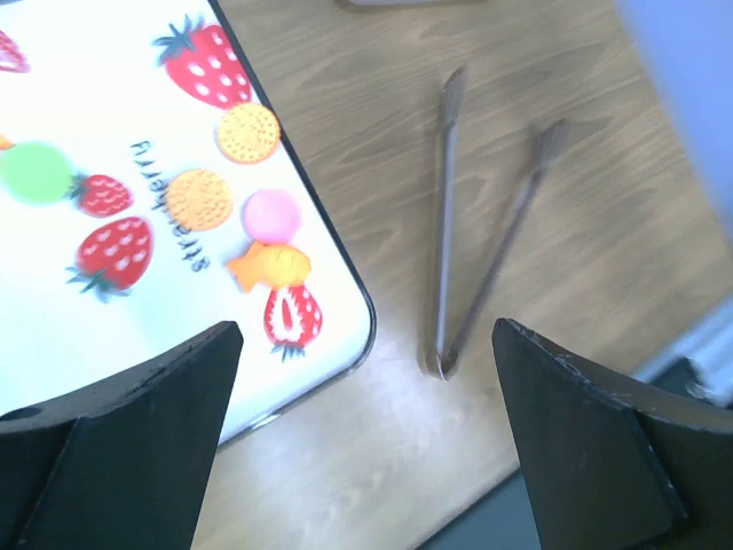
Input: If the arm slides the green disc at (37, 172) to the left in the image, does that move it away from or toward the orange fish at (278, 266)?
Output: away from
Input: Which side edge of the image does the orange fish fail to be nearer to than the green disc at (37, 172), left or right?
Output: left
